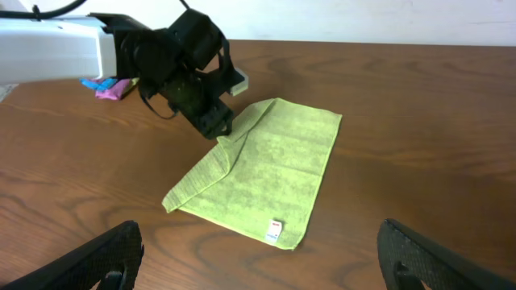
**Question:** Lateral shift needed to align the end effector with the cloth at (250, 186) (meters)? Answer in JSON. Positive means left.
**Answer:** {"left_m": 0.012}

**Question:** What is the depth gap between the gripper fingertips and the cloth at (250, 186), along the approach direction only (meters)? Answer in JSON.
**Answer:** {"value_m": 0.342}

